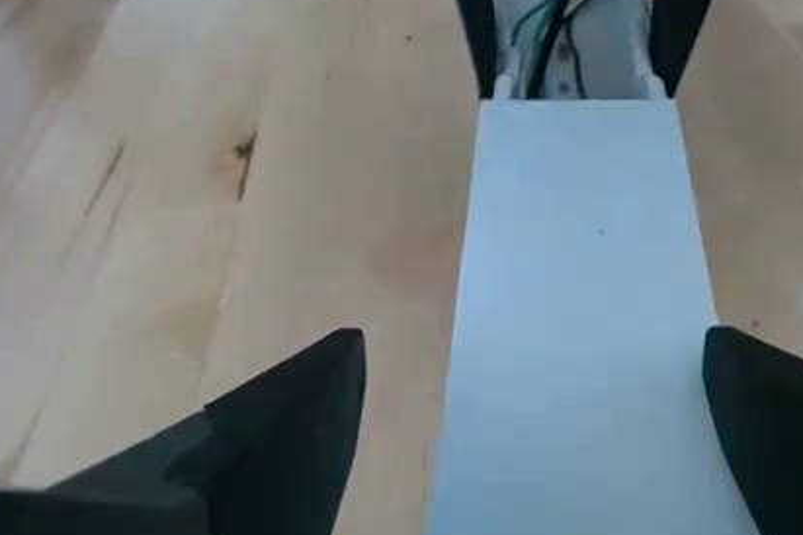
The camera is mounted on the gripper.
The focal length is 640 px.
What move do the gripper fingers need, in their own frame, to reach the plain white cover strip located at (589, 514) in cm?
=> right by 0.6, down by 1.6, back by 1.7
